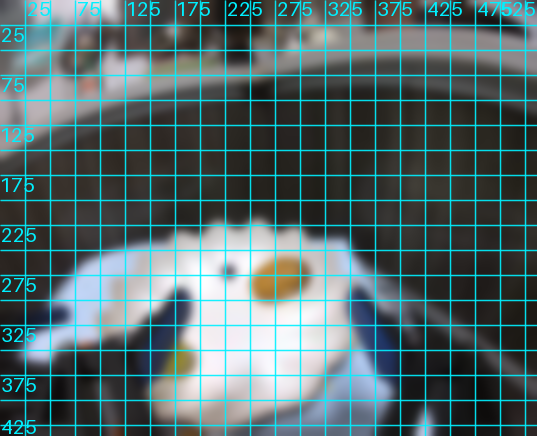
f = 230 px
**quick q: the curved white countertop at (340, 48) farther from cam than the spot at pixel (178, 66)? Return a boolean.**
false

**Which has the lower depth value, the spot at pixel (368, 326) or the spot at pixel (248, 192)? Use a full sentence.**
Between the spot at pixel (368, 326) and the spot at pixel (248, 192), the lens is nearest to the spot at pixel (368, 326).

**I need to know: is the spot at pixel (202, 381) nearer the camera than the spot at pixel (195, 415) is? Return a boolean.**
false

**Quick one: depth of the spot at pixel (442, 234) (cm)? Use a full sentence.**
From the lens, the spot at pixel (442, 234) is about 24.5 cm away.

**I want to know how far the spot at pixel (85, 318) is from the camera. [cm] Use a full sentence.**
The depth of the spot at pixel (85, 318) is 25.0 cm.

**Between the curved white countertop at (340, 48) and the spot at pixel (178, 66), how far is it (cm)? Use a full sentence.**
The curved white countertop at (340, 48) lies at a distance from the spot at pixel (178, 66) of about 58.5 cm.

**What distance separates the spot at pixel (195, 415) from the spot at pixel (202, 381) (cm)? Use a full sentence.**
The 3D distance between the spot at pixel (195, 415) and the spot at pixel (202, 381) comes to 5.8 cm.

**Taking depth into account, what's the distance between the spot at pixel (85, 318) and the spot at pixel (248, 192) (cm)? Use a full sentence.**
The estimated distance from the spot at pixel (248, 192) to the spot at pixel (85, 318) is 48.5 cm.

